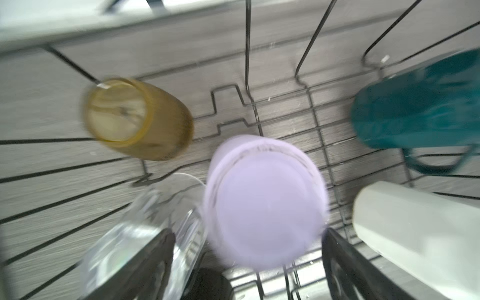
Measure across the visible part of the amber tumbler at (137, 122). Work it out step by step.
True size ≈ 5.8 cm
Edge pixels: (127, 154), (150, 84)
Size in the image = √((150 − 127)² + (154 − 84)²) = 74 px
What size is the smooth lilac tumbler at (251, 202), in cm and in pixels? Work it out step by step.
True size ≈ 6.2 cm
Edge pixels: (205, 194), (327, 215)
Size in the image = √((327 − 205)² + (215 − 194)²) = 124 px
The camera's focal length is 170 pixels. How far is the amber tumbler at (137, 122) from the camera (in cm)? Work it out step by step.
Depth = focal length × true size ÷ size in the image = 170 × 5.8 ÷ 74 = 13.3 cm
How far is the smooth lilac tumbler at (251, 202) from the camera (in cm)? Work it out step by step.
Depth = focal length × true size ÷ size in the image = 170 × 6.2 ÷ 124 = 8.5 cm
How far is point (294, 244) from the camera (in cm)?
8.1
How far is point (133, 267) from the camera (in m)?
0.06
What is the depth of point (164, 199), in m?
0.14
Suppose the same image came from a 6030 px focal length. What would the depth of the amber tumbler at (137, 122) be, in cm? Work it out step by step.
Depth = focal length × true size ÷ size in the image = 6030 × 5.8 ÷ 74 = 472.6 cm
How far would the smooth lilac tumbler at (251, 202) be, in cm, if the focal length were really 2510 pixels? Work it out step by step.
Depth = focal length × true size ÷ size in the image = 2510 × 6.2 ÷ 124 = 125.5 cm
